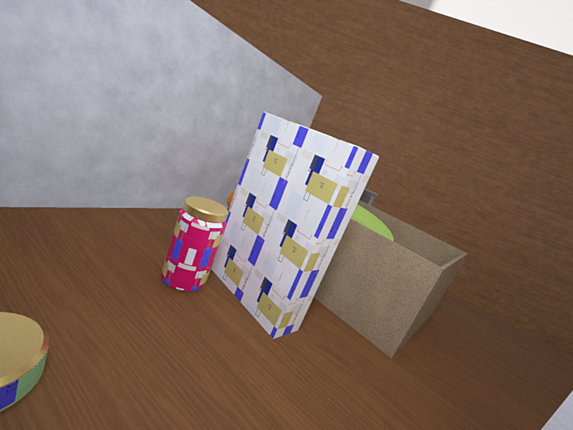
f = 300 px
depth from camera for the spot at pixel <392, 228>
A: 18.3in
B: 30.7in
B
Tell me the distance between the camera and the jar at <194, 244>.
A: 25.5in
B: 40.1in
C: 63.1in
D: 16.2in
D
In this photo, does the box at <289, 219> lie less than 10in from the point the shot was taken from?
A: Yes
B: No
B
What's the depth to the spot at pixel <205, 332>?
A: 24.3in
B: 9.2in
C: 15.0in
C
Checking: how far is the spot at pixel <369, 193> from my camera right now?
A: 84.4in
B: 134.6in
A
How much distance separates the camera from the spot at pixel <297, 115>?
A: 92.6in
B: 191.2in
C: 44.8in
C
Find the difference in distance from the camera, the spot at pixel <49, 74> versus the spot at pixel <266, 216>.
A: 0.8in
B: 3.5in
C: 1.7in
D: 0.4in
B
